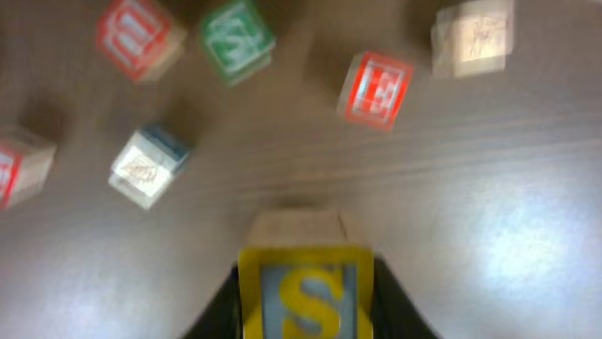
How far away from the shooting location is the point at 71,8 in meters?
0.191

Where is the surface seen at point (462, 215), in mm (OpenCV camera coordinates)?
(117, 33, 235)

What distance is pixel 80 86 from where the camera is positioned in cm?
20.6

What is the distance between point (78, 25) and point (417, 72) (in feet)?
0.688

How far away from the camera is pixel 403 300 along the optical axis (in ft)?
0.219

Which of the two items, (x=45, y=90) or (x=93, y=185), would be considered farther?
(x=93, y=185)

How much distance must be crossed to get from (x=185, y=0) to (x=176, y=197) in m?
0.128

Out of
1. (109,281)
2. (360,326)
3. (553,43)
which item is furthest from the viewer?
(109,281)

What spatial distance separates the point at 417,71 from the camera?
0.666 feet

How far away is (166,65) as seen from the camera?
20.2 cm

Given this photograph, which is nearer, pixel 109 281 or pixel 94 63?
pixel 94 63

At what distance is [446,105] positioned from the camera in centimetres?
21.0

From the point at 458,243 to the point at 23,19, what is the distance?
1.060 feet

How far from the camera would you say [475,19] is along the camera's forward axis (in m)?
0.165

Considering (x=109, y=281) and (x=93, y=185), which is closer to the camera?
(x=93, y=185)

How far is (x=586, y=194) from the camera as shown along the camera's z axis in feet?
0.755

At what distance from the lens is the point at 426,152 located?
0.722 feet

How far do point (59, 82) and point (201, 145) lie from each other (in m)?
0.096

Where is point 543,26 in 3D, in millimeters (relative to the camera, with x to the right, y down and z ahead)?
(148, -87, 194)

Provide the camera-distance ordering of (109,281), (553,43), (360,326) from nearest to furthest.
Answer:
(360,326)
(553,43)
(109,281)

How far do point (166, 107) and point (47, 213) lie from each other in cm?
12.3

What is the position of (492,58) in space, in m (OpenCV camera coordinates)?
(0.102, -0.059, 0.172)

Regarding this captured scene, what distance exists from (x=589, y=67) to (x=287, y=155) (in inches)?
7.88
